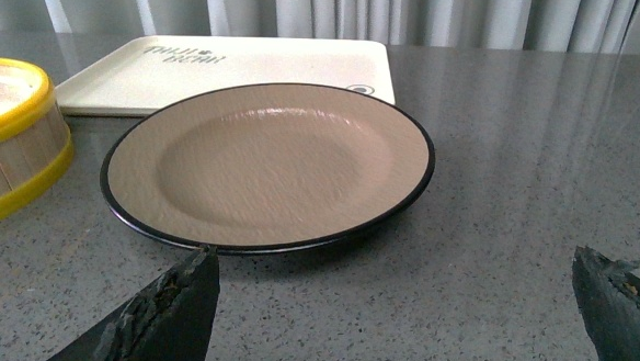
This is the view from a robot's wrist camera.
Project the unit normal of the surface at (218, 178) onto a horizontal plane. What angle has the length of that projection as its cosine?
79 deg

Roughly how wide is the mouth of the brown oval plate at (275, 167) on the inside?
20.1 cm

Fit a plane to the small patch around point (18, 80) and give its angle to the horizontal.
65 deg

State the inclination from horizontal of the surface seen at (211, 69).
1 deg

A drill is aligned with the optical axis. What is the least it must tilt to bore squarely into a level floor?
57 deg

